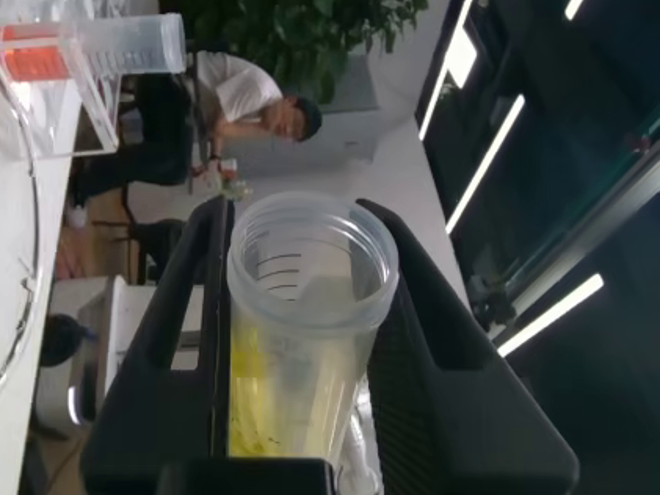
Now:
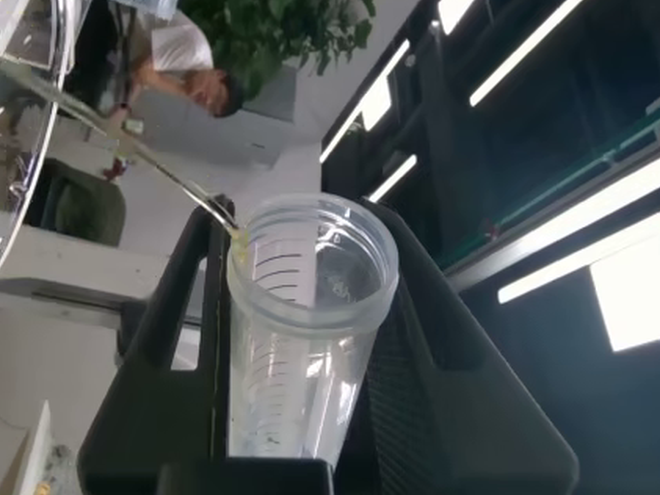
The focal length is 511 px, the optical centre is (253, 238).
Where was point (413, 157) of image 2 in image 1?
[519, 97]
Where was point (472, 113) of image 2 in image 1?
[571, 28]
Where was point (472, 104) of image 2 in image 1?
[569, 17]
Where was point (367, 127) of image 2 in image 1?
[459, 85]
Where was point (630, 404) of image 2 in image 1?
out of view
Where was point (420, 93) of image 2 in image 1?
[505, 28]
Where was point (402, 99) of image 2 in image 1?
[487, 42]
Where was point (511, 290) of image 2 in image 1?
out of view
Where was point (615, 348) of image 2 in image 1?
out of view
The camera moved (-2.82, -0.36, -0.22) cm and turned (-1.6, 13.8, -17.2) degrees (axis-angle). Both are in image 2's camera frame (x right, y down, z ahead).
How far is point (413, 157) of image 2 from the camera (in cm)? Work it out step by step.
In image 1: (519, 97)
Lens distortion: small
Corrected for the turn = (519, 97) rotated by (1.6, -13.8, 17.2) degrees = (408, 156)
Disparity in x = 408 − 413 = -5 px, too small to triangulate
Depth by eye ≈ 487.5 cm
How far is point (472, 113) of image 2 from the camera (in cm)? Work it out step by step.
In image 1: (571, 28)
Lens distortion: small
Corrected for the turn = (571, 28) rotated by (1.6, -13.8, 17.2) degrees = (466, 113)
Disparity in x = 466 − 472 = -6 px, too small to triangulate
Depth by eye ≈ 431.7 cm
